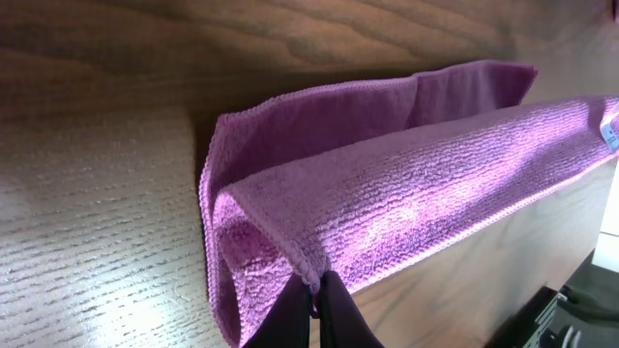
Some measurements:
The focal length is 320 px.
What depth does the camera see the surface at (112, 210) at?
122 mm
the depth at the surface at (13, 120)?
99 mm
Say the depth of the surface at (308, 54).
159 mm
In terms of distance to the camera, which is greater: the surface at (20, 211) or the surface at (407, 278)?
the surface at (407, 278)
